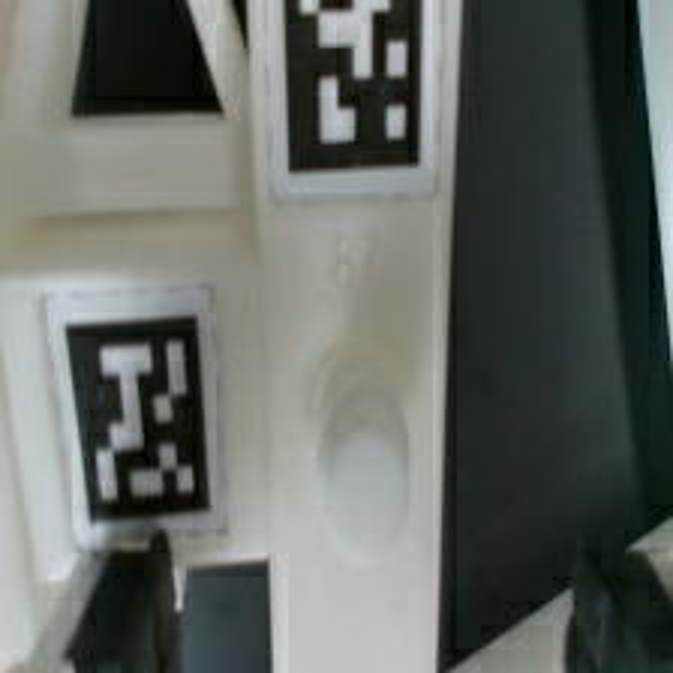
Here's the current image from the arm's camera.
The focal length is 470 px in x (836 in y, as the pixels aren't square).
Operator: How far off is the point at (368, 389) from whoever took this picture?
Robot: ~7.3 centimeters
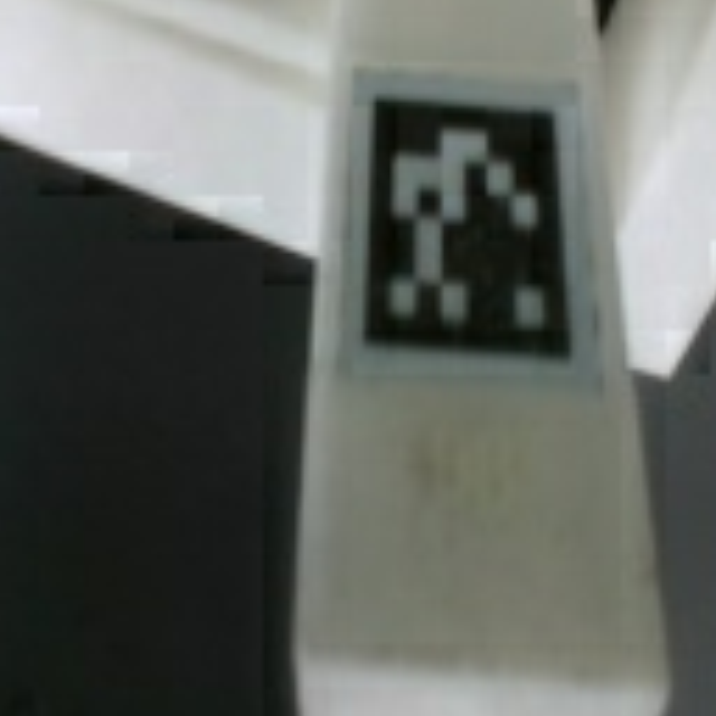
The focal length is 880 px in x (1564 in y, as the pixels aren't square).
Operator: How far off is the point at (19, 411) from whoever took this picture?
Robot: ~23.0 centimeters
